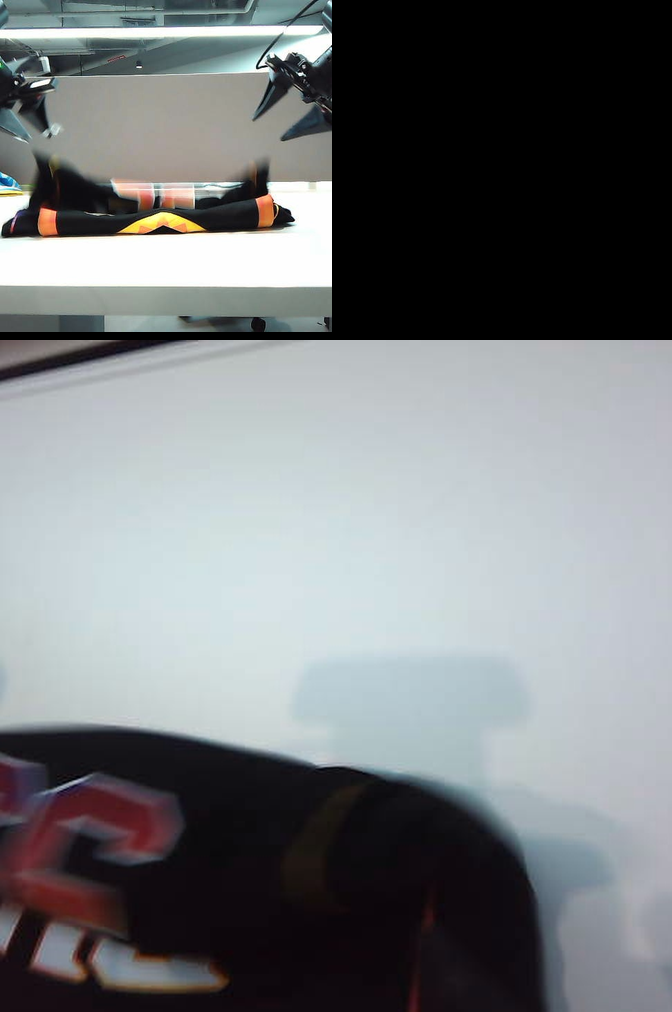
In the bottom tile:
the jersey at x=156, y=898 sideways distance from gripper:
left by 0.035 m
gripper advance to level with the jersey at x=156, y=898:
0.114 m
